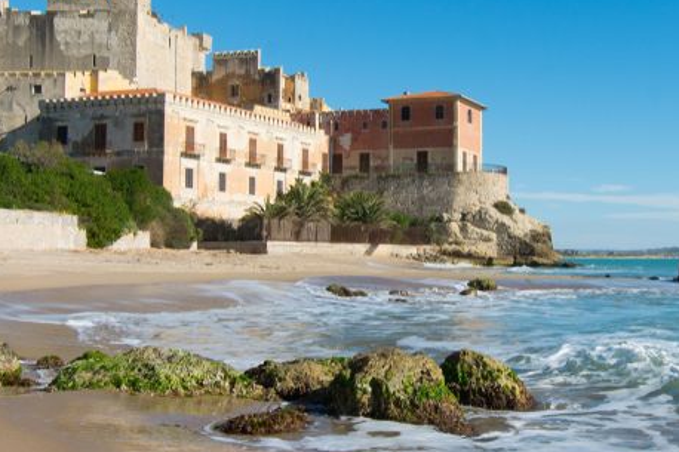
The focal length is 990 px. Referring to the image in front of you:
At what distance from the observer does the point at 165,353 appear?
10296 millimetres

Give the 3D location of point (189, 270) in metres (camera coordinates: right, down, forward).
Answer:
(-4.49, 1.34, 31.13)

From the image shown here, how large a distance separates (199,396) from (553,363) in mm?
4792

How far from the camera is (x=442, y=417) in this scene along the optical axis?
821 centimetres

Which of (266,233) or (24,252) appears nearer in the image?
(24,252)

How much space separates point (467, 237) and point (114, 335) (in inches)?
1700

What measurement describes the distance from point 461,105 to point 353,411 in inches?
2092

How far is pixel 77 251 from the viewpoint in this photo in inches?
1340

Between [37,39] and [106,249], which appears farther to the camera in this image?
[37,39]

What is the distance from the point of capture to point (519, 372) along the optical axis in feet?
38.7

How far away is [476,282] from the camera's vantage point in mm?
30585

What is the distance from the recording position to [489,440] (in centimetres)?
757

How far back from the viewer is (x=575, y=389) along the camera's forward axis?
10.4 metres

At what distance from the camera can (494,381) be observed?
9.19m

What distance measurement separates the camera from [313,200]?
163 feet

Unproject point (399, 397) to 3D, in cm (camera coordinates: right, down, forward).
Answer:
(52, 146, 849)

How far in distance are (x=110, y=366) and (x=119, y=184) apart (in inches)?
1279

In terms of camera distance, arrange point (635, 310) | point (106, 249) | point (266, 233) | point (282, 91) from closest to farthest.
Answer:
point (635, 310) < point (106, 249) < point (266, 233) < point (282, 91)

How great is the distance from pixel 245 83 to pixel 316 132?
7590mm

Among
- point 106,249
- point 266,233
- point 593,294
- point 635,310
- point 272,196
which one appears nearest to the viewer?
point 635,310

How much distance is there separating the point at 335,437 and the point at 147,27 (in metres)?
54.0

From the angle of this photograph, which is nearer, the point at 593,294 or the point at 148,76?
the point at 593,294

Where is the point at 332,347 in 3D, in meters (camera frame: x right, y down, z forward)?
(-0.07, 1.68, 13.90)
